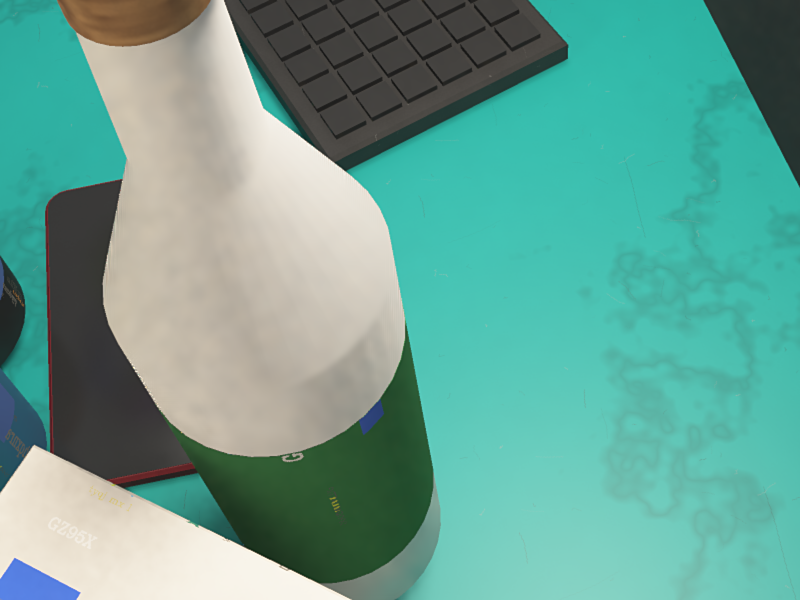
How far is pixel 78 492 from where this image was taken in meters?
0.32

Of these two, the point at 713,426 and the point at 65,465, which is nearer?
the point at 65,465

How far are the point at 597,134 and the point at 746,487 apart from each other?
0.18 metres

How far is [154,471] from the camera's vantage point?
477 mm

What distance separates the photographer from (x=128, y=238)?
0.902ft

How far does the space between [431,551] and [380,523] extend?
0.238ft

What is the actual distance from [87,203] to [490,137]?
0.19 m

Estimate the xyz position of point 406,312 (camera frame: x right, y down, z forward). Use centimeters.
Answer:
(0.3, 0.5, 51.3)

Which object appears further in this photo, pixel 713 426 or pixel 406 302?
pixel 406 302

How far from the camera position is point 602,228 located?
52.6 centimetres

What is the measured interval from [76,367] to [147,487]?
6.3cm

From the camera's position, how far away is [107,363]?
1.656 feet

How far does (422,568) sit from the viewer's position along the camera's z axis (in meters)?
0.45

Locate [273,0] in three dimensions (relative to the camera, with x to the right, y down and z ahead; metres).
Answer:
(-0.063, -0.150, 0.596)

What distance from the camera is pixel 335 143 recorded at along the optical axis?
0.55m

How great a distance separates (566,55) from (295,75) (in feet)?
0.43

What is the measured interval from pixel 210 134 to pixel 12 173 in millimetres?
365

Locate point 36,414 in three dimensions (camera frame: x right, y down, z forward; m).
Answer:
(-0.150, 0.047, 0.490)

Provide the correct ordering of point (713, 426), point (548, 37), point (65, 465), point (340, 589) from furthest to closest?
point (548, 37) → point (713, 426) → point (340, 589) → point (65, 465)

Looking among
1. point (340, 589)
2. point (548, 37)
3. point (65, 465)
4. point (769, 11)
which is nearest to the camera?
point (65, 465)

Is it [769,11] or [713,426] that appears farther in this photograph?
[769,11]

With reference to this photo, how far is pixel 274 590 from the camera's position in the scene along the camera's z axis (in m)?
0.30

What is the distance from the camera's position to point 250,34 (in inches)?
23.12
